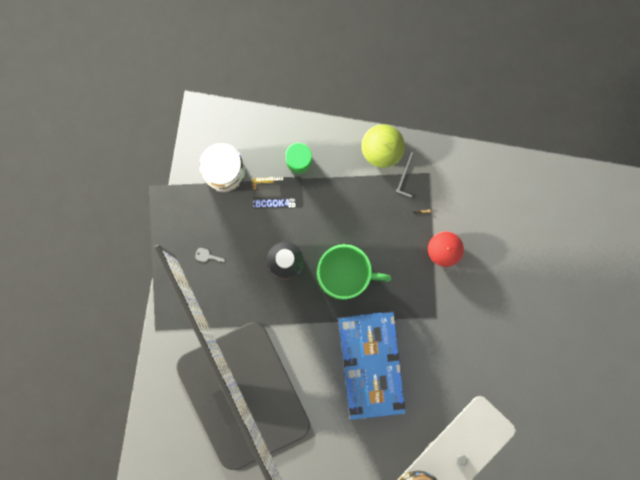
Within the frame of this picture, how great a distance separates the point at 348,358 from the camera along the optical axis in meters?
2.917

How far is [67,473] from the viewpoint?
372.0 centimetres

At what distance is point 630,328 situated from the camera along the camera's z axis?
117.73 inches

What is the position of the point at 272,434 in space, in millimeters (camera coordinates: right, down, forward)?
(-82, 336, 2962)

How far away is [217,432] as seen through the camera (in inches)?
116.58

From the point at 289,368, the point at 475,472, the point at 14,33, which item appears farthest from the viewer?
the point at 14,33

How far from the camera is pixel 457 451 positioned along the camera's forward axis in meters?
2.795

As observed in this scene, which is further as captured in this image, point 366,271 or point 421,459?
point 366,271

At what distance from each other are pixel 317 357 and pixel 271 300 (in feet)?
0.418

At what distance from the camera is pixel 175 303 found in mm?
2983

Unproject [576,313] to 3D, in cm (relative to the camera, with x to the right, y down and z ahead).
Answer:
(44.8, 12.8, 299.1)

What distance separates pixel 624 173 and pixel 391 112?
0.870m

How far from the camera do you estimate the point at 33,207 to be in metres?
3.753

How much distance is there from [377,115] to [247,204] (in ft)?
2.773

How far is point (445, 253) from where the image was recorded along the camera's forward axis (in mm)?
2937

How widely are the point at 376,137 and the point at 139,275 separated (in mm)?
979

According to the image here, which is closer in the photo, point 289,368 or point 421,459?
point 421,459
